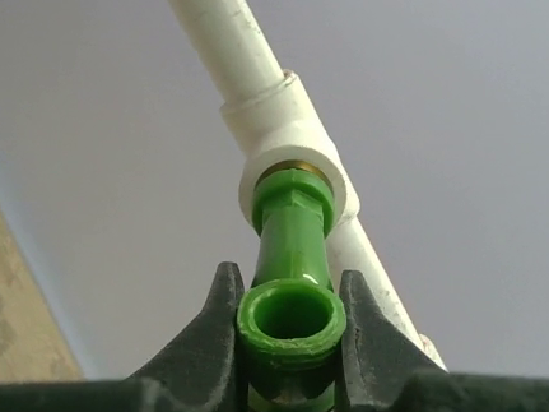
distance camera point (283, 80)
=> 21.1 centimetres
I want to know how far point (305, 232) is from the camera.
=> 15.2 centimetres
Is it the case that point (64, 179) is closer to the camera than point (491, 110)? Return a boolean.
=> false
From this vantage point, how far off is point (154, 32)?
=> 67.4 centimetres
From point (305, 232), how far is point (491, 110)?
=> 52.2 centimetres
